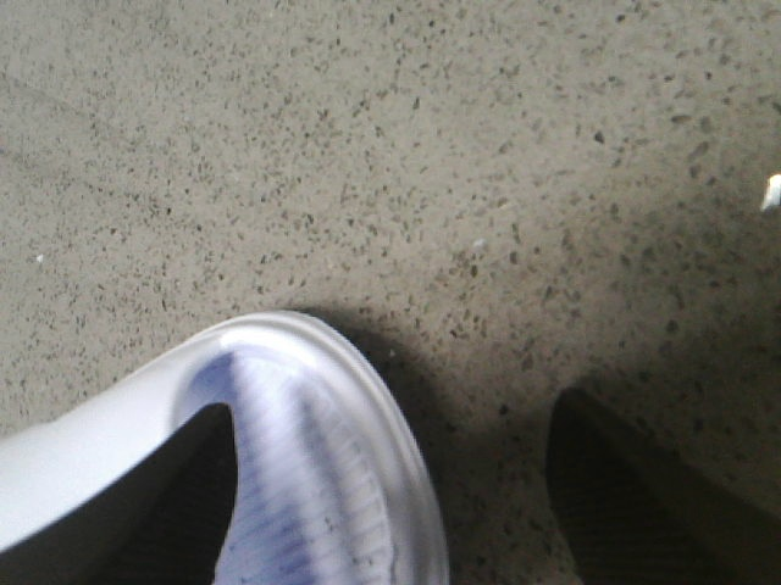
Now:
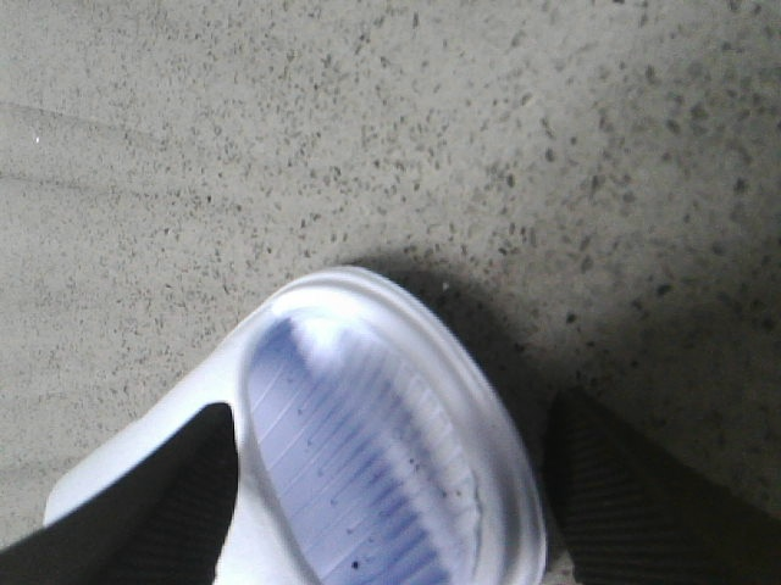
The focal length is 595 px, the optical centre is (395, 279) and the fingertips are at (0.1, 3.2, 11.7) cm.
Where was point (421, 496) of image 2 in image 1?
[330, 558]
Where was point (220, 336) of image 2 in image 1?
[146, 351]
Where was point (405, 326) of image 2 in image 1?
[355, 386]
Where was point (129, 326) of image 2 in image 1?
[45, 317]
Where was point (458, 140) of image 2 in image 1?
[433, 222]
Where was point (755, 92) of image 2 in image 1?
[698, 250]
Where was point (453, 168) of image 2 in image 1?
[423, 246]
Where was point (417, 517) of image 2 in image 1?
[321, 578]
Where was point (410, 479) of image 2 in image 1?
[321, 539]
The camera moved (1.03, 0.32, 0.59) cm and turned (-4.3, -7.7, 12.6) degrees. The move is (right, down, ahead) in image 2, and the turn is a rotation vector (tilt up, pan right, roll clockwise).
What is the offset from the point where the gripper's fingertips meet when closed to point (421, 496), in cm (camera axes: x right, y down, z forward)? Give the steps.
Same point in image 1: (330, 558)
Lens distortion: small
Corrected for the turn = (330, 558) rotated by (4.3, 7.7, -12.6) degrees = (466, 504)
Disparity in x = 466 − 421 = 45 px
Pixels from centre = 466 − 395 = 71 px
Depth = (focal length × move right − pixels from centre × move ahead) / disparity = (595 × 1.03 − 71 × 0.59) / 45 = (612.85 − 41.89) / 45 = 570.96 / 45 = 12.7 cm
Right of the camera = (x − centre x) × depth / focal length = (421 − 395) × 12.7 / 595 = 0.6 cm
Down from the camera = (y − centre y) × depth / focal length = (496 − 279) × 12.7 / 595 = 4.6 cm
Offset = (right, down, depth) − fingertips = (0.6, 4.6, 12.7) − (0.1, 3.2, 11.7) = (0.5, 1.4, 1.0) cm
Between the fingers? maybe
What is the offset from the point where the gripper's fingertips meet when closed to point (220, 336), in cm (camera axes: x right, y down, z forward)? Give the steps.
Same point in image 1: (146, 351)
Lens distortion: small
Corrected for the turn = (146, 351) rotated by (4.3, 7.7, -12.6) degrees = (252, 345)
Disparity in x = 252 − 220 = 32 px
Pixels from centre = 252 − 395 = -143 px
Depth = (focal length × move right − pixels from centre × move ahead) / disparity = (595 × 1.03 − (-143) × 0.59) / 32 = (612.85 − (-84.37)) / 32 = 697.22 / 32 = 21.8 cm
Right of the camera = (x − centre x) × depth / focal length = (220 − 395) × 21.8 / 595 = -6.4 cm
Down from the camera = (y − centre y) × depth / focal length = (336 − 279) × 21.8 / 595 = 2.1 cm
Offset = (right, down, depth) − fingertips = (-6.4, 2.1, 21.8) − (0.1, 3.2, 11.7) = (-6.5, -1.1, 10.1) cm
Between the fingers? no
